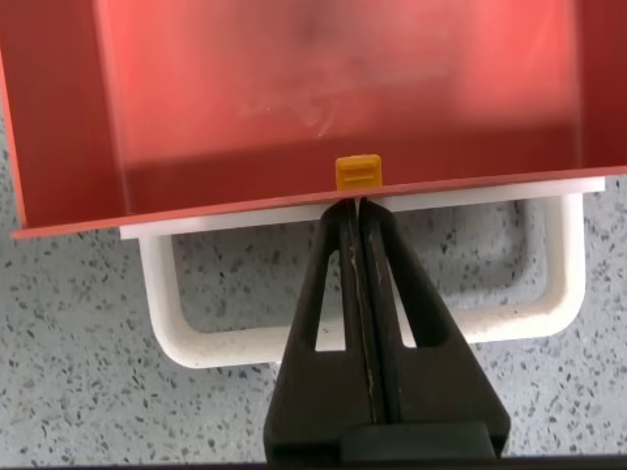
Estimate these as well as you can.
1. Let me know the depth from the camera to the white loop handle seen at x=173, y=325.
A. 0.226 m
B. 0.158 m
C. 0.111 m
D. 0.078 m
B
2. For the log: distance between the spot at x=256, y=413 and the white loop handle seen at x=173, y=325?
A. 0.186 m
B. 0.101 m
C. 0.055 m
C
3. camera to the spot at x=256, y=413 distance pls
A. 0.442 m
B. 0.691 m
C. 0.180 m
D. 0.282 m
C
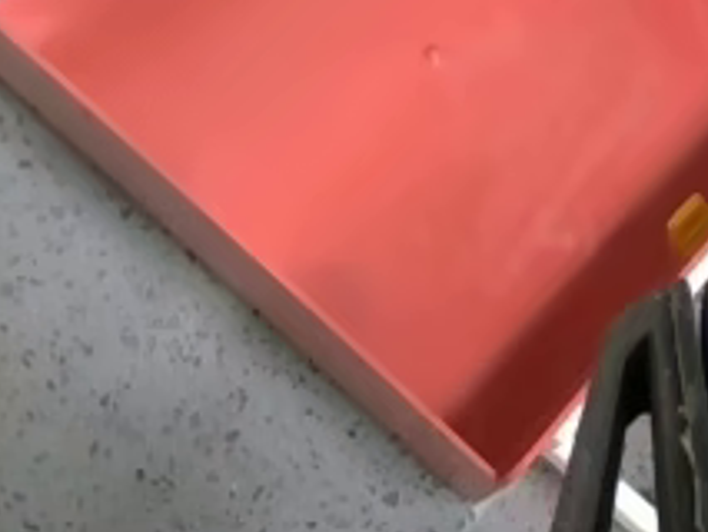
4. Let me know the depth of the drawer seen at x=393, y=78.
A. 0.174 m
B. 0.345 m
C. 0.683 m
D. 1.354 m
B
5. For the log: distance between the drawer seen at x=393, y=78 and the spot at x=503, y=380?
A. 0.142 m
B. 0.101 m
B
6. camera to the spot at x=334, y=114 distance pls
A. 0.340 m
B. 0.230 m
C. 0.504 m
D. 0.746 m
A
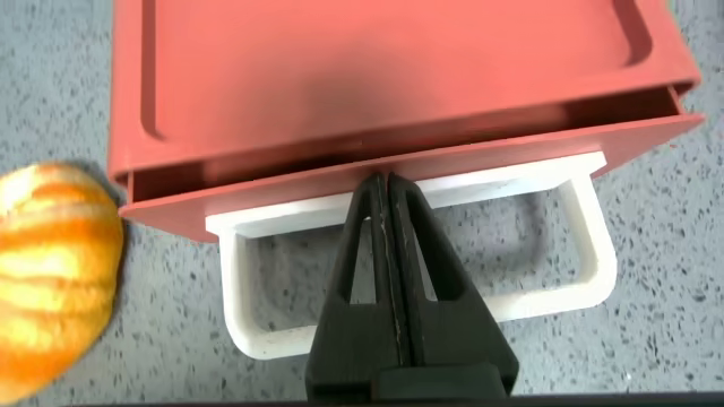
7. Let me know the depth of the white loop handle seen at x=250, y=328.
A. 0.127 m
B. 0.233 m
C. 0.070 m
A
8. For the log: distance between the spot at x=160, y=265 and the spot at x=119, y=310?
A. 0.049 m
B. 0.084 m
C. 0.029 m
C
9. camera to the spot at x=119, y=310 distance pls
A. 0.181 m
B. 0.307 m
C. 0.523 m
A
